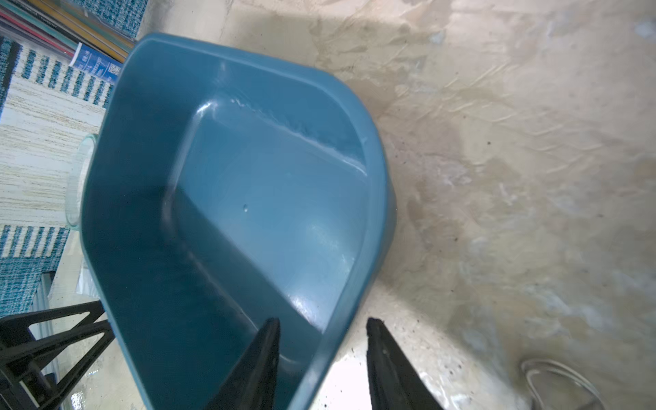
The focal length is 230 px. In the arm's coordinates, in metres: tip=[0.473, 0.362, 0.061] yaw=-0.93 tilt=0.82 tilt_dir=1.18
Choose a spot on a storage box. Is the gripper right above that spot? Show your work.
Storage box: at (248, 177)
Going straight down, the gripper lands at: (325, 334)
Gap right in the picture ≈ -0.094 m
Gap up in the picture ≈ 0.089 m
Picture right, in the arm's axes = (cos(yaw), sin(yaw)) = (cos(-0.93), sin(-0.93)) = (0.598, -0.802)
Picture up, in the arm's axes = (-sin(yaw), cos(yaw)) = (0.802, 0.598)
Move = gap right · picture right + gap up · picture up = -0.094 · (0.598, -0.802) + 0.089 · (0.802, 0.598) = (0.015, 0.129) m
Goal = tip + move = (0.473, 0.362) + (0.015, 0.129) = (0.488, 0.491) m
Distance to move = √(0.015² + 0.129²) = 0.130 m
Lined up (within 0.02 m)? 0.130 ≥ 0.02, so no
